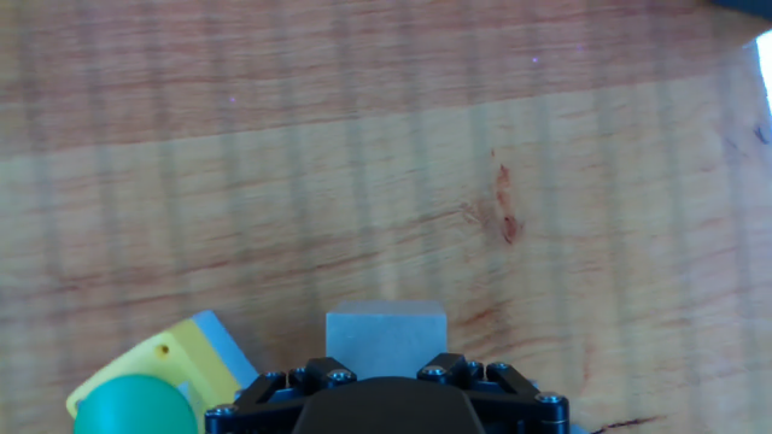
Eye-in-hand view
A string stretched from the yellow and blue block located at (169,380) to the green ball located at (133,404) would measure 2 centimetres.
